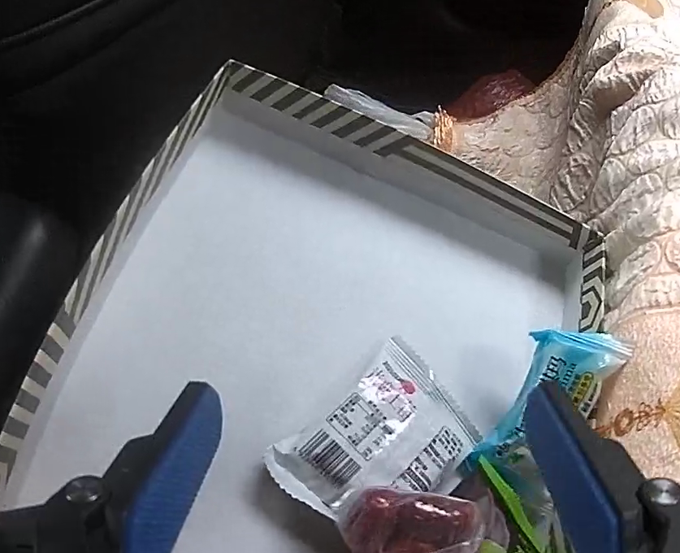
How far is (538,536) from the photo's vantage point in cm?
16.3

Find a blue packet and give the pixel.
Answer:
(565, 372)

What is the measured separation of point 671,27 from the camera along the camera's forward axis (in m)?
0.31

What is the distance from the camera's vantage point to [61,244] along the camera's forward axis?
0.20m

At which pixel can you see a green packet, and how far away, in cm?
(508, 543), 15.8 cm

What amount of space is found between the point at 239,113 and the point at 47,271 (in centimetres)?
12.4

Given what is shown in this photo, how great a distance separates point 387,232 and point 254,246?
0.06 metres

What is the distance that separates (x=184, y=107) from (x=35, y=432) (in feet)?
0.64

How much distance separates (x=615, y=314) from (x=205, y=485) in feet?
0.65

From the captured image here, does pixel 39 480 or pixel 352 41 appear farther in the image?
pixel 352 41

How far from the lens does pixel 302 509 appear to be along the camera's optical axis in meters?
0.17

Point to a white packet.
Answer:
(370, 437)

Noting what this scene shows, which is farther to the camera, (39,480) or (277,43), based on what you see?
(277,43)

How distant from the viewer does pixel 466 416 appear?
0.630ft

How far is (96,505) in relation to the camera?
0.07m

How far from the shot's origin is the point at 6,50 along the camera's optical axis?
164mm

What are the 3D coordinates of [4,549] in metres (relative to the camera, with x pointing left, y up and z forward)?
(0.057, -0.046, 0.061)

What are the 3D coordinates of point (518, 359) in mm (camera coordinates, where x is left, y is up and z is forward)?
(-83, -39, 222)

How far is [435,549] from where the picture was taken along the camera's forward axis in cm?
14.5

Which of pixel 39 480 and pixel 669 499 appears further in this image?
pixel 39 480
